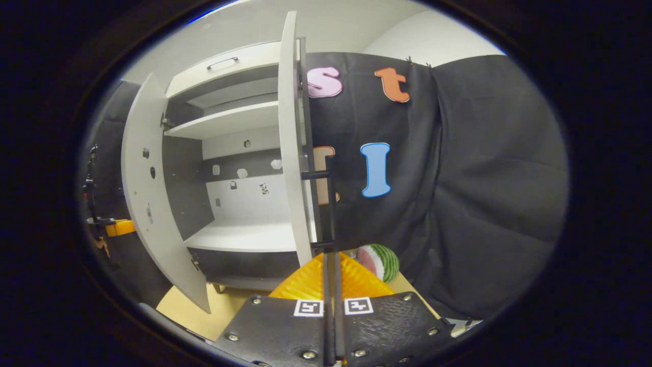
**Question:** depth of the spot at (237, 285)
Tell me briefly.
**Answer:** Depth: 50.7 cm.

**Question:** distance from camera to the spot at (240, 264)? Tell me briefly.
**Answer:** Somewhere near 57.8 cm.

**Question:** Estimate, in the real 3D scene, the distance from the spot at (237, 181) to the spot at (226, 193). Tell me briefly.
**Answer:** About 9.3 cm, straight-line.

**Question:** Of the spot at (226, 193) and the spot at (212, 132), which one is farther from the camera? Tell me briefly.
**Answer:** The spot at (226, 193) is farther.

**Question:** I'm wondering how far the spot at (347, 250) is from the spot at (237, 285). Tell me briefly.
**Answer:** ~70.1 cm

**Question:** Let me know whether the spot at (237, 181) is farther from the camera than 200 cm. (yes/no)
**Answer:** no

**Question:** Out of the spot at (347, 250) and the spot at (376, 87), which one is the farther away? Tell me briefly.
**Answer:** I think the spot at (347, 250).

